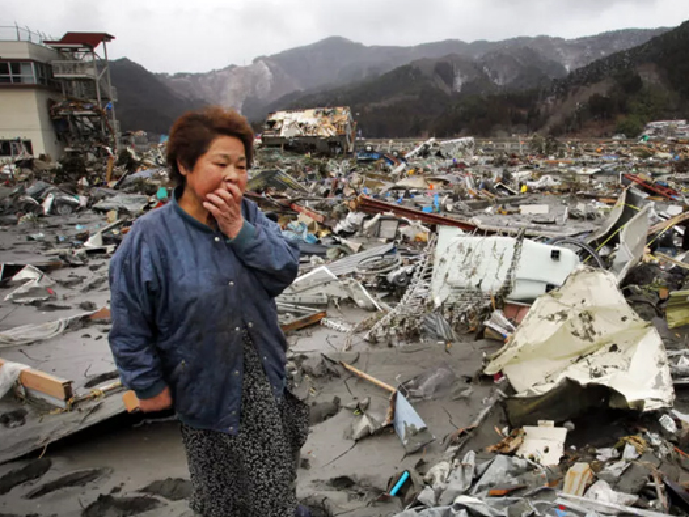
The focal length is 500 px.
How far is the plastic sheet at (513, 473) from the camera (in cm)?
253.1
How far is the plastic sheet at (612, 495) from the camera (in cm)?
233.6
